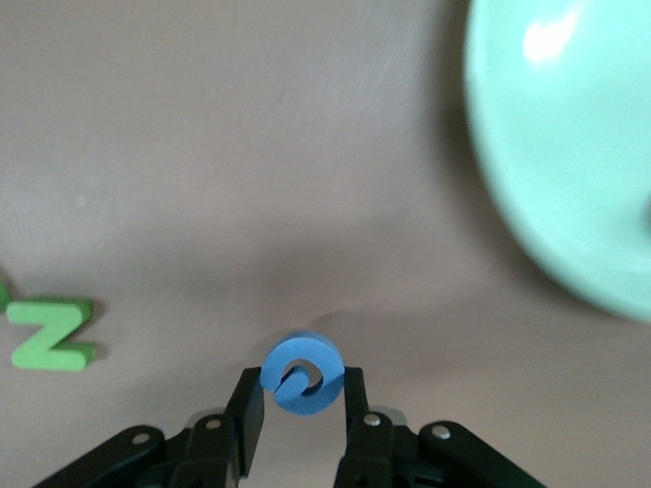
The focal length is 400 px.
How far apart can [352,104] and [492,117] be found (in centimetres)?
5.3

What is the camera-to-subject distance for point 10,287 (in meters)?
0.168

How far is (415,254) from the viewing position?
166mm

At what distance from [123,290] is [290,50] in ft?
0.398

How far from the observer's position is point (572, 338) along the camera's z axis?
173mm

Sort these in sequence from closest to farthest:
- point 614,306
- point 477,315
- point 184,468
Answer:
point 184,468
point 614,306
point 477,315

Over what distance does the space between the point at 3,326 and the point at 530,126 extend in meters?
0.237

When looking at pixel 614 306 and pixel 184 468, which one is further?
pixel 614 306

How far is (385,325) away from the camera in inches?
6.78

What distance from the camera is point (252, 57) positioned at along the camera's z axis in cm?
15.3

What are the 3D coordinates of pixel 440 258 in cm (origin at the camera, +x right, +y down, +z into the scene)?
(4.8, 0.6, 16.7)

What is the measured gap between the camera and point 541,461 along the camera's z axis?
7.31 inches

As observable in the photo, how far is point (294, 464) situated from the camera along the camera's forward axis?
185 millimetres

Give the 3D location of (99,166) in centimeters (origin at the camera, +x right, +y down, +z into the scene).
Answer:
(-9.3, -3.2, 15.9)

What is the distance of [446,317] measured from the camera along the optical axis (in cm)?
17.2

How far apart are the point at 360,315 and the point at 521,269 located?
0.234 feet

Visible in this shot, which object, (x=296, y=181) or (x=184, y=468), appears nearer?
(x=184, y=468)

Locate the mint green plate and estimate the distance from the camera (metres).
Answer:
[569, 153], 0.156 metres
